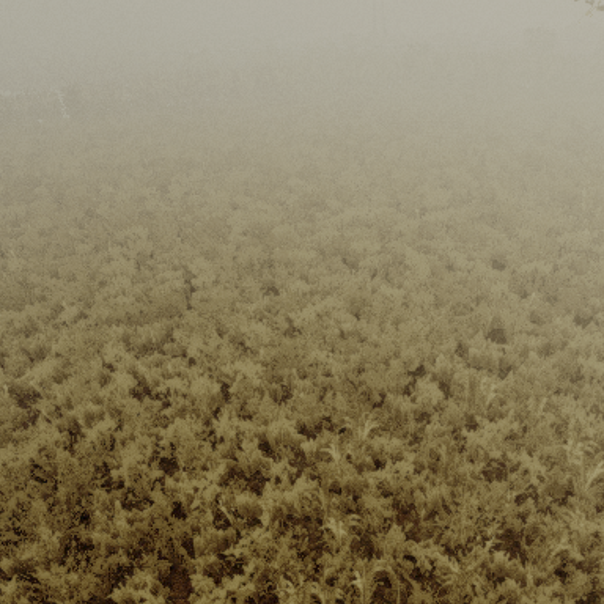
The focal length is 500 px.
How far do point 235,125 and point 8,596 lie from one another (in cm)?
2151

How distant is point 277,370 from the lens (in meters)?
7.71

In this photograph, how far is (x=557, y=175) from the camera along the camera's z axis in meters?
14.8

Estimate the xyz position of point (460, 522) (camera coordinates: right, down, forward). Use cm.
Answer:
(170, 237, 508)

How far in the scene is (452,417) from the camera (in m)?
6.59

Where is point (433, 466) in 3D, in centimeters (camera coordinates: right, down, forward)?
(161, 201, 586)

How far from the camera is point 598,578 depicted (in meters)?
4.30

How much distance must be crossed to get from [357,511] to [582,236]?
797 centimetres

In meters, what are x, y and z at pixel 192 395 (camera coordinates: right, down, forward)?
(-1.55, 1.37, 7.22)

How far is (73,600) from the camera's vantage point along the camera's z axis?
4.54m

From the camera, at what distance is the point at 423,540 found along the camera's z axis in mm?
5231

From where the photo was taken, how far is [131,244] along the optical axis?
11.7 m

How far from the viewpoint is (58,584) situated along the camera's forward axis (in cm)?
473

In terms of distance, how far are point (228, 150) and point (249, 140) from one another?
228cm

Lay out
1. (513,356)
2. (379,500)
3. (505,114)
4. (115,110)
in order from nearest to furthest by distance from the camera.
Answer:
1. (379,500)
2. (513,356)
3. (505,114)
4. (115,110)

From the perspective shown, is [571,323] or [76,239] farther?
[76,239]

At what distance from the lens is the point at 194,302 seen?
965 cm

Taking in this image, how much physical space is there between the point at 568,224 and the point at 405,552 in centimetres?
918

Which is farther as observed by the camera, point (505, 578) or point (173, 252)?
point (173, 252)

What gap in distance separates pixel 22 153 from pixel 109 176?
6.25 metres

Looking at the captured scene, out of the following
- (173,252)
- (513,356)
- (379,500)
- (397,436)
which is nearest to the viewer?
(379,500)

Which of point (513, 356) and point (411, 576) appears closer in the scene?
point (411, 576)
